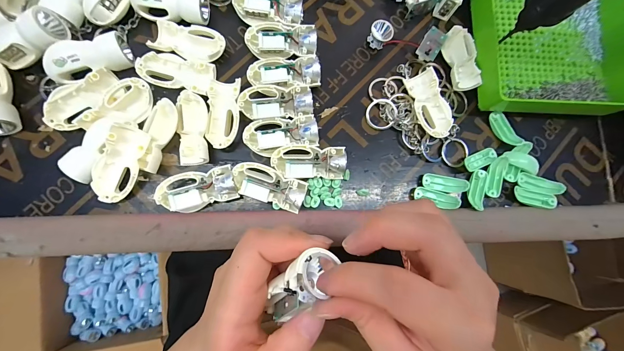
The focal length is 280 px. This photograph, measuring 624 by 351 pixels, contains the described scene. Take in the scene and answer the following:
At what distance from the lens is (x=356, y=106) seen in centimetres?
27.9

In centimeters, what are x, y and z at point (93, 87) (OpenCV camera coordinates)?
(-19.3, -7.8, 24.5)

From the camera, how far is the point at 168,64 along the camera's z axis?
0.263m

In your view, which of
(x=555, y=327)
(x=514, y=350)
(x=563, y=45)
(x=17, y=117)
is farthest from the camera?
(x=514, y=350)

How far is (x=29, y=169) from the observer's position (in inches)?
9.60

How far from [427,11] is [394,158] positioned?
16.7cm

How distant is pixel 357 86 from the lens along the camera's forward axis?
0.282 meters

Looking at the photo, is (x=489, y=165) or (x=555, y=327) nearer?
(x=489, y=165)

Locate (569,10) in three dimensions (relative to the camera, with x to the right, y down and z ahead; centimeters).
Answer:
(20.1, -12.9, 21.6)

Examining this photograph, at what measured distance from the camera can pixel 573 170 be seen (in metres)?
0.292

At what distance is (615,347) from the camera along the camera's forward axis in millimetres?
953

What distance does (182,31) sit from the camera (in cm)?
26.2

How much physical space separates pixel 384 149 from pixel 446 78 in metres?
0.099

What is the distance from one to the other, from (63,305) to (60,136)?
0.795m

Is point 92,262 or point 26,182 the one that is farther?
point 92,262

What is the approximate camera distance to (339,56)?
28.7cm

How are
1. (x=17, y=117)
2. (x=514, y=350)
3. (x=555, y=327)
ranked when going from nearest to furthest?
(x=17, y=117) → (x=555, y=327) → (x=514, y=350)

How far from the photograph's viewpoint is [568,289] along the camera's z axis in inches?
27.75

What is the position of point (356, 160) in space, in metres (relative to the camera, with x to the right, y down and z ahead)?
(0.044, -0.014, 0.272)

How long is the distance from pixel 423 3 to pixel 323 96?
0.463 ft

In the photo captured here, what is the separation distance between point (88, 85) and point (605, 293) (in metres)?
1.404

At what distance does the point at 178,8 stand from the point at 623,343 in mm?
1494

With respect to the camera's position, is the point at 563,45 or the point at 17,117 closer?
the point at 17,117
